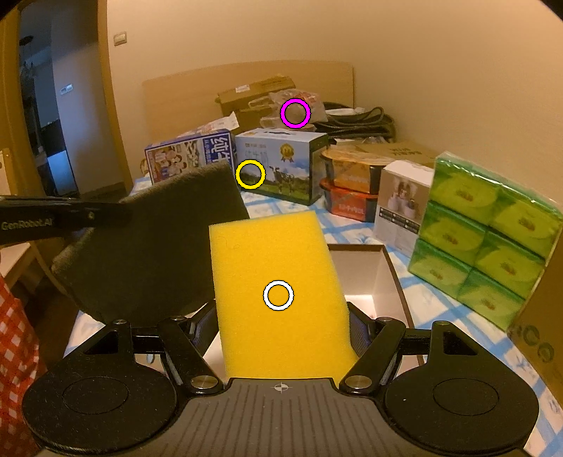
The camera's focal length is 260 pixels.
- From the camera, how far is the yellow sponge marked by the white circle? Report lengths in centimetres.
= 12.5
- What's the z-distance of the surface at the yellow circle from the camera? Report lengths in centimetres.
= 85.1
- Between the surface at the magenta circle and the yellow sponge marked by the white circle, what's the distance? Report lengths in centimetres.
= 118.7
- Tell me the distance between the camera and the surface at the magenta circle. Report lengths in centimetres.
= 112.7
